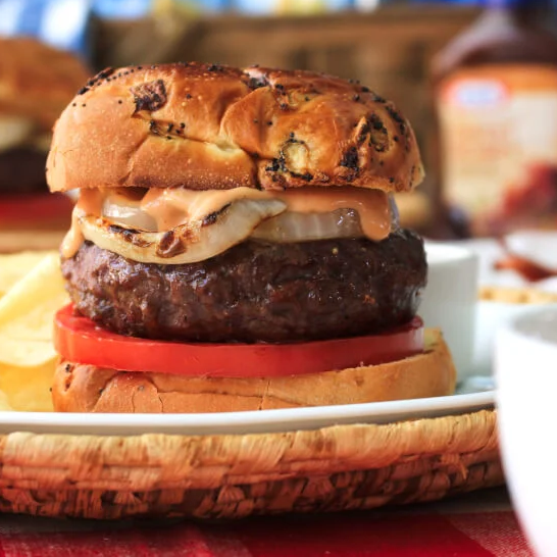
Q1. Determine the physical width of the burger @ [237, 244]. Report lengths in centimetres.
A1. 12 cm

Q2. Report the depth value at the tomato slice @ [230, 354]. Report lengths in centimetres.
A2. 45 cm

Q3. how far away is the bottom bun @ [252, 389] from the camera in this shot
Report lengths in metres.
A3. 0.45 m

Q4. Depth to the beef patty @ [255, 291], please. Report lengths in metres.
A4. 0.45 m

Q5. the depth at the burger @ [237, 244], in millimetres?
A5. 450 mm

